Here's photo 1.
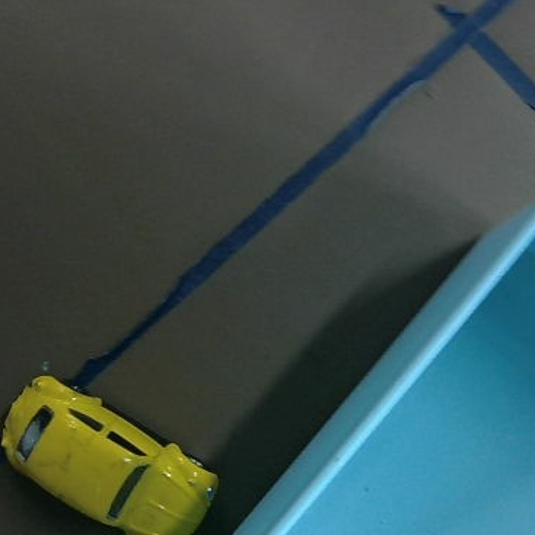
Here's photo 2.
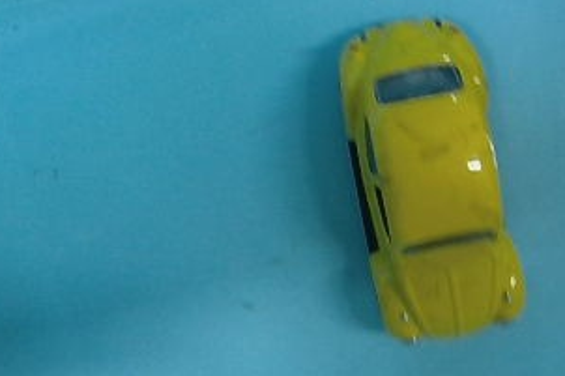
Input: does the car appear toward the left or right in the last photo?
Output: Right.
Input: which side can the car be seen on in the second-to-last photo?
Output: Left.
